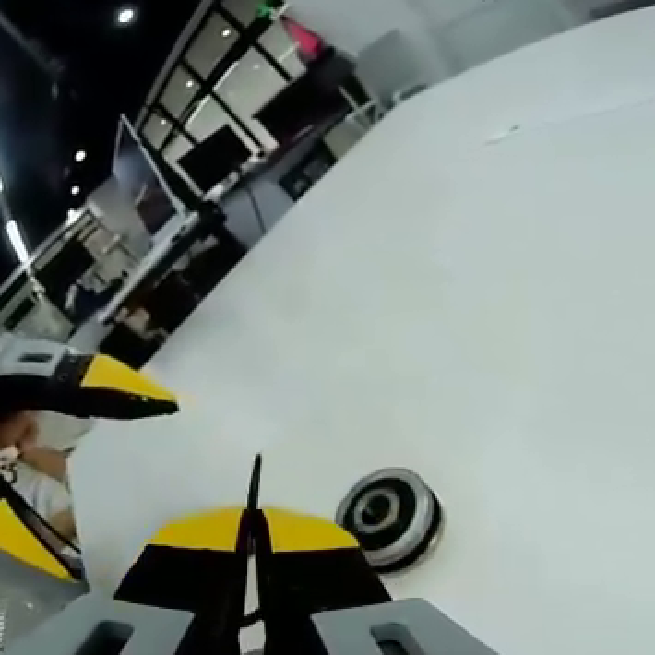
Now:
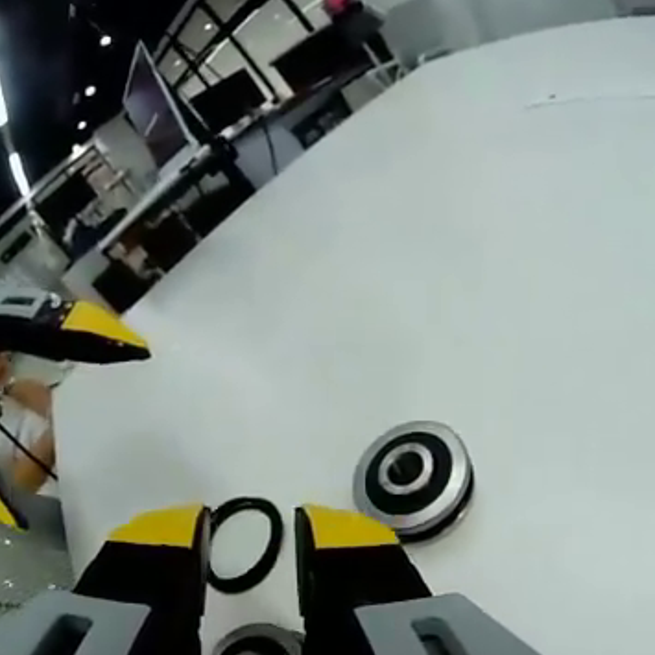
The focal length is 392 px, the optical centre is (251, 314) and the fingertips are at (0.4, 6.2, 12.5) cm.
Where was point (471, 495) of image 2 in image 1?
[438, 526]
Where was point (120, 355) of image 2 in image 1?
[146, 410]
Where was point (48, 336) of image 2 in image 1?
[69, 395]
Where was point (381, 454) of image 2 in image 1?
[355, 500]
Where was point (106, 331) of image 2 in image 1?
[128, 386]
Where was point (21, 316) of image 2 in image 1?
[39, 374]
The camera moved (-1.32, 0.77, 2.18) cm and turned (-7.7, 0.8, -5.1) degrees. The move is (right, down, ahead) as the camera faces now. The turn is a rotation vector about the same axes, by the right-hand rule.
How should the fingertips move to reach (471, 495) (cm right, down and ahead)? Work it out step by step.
Same point in image 1: (438, 526)
Lens distortion: too large to triangulate
Estimated depth ~ 11.4 cm
Right of the camera ~ 7.9 cm
Down from the camera ~ 6.5 cm
Offset = (right, down, depth) - fingertips = (7.9, 6.5, 11.4) - (0.4, 6.2, 12.5) = (7.5, 0.3, -1.1) cm
Between the fingers? no
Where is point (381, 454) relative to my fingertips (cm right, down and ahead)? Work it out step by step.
Same point in image 1: (355, 500)
Lens distortion: large, but it has little effect on this depth
Without the rotation = (355, 500) rotated by (7.7, -0.8, 5.1) degrees = (330, 446)
Shift in x = 330 - 381 = -51 px
Pixels from centre = 330 - 251 = 79 px
Depth = (focal length * move right - pixels from centre * move ahead) / shift = (392 * (-1.32) - 79 * 2.18) / (-51) = (-517.44 - 172.22) / (-51) = -689.66 / (-51) = 13.5 cm
Right of the camera ~ 4.8 cm
Down from the camera ~ 5.3 cm
Offset = (right, down, depth) - fingertips = (4.8, 5.3, 13.5) - (0.4, 6.2, 12.5) = (4.4, -0.9, 1.0) cm
Between the fingers? maybe
